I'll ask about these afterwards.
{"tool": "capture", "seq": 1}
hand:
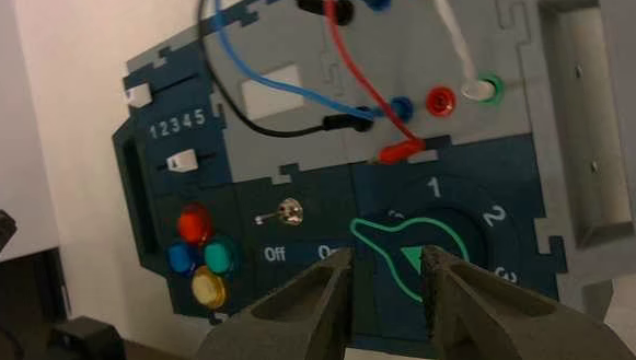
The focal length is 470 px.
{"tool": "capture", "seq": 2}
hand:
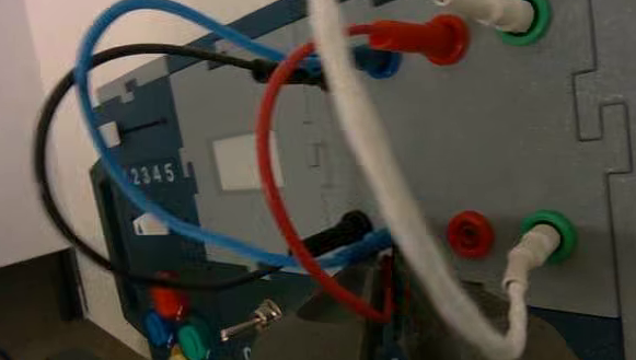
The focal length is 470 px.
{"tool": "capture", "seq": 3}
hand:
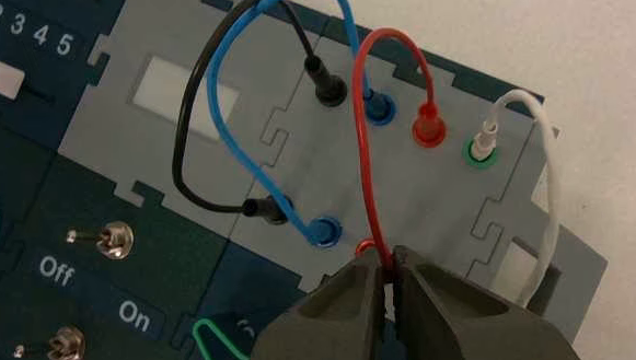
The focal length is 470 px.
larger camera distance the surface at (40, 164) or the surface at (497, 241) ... the surface at (40, 164)
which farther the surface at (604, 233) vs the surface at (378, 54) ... the surface at (604, 233)
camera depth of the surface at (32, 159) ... 9.4 inches
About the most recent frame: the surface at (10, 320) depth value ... 9.2 inches
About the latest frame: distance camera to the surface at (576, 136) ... 10.1 inches
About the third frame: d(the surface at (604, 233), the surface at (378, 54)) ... 6.5 inches
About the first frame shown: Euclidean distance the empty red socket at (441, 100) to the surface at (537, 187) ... 2.3 inches
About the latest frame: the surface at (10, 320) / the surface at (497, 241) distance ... 9.0 inches
